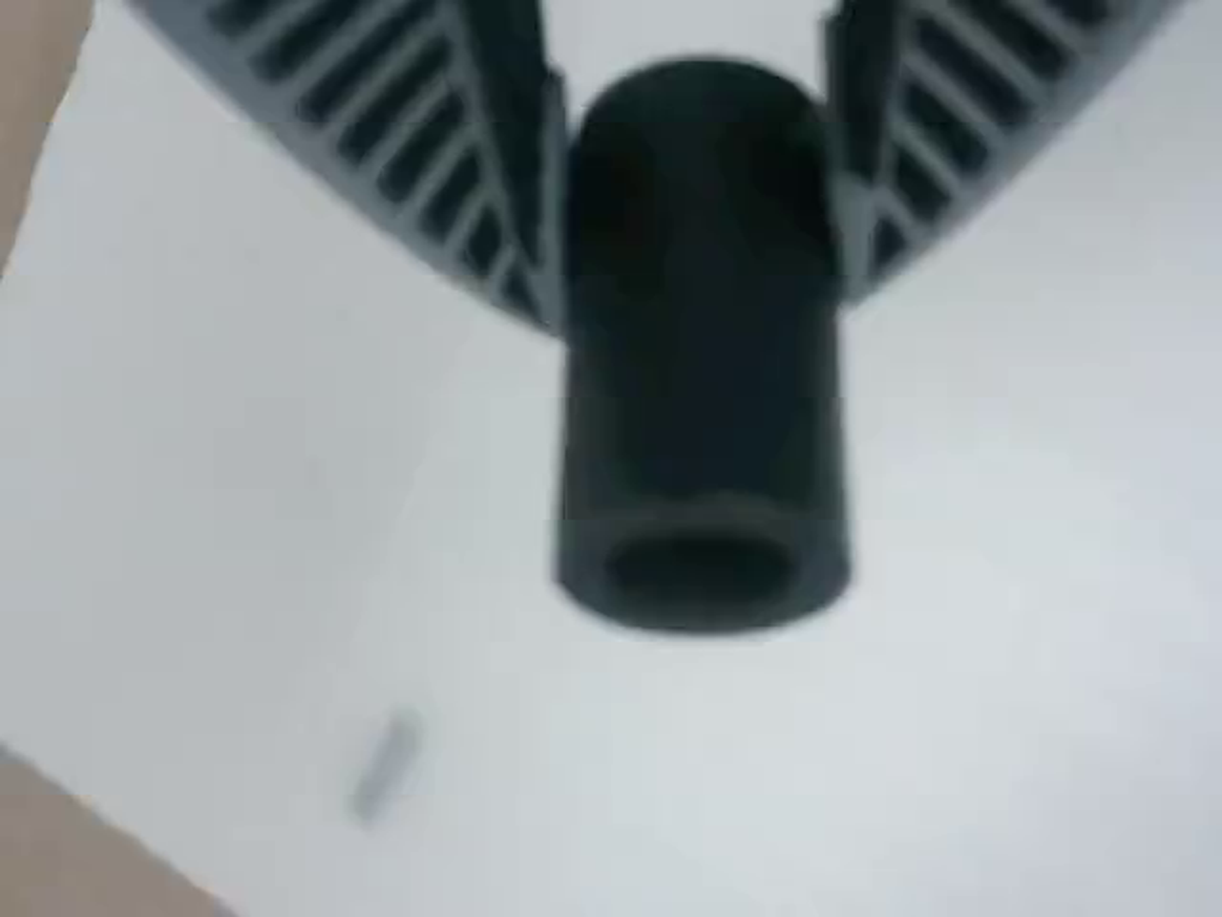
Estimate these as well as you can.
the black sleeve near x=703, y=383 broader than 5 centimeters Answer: No
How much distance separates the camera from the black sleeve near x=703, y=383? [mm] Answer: 101 millimeters
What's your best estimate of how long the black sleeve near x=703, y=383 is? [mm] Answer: 77 millimeters
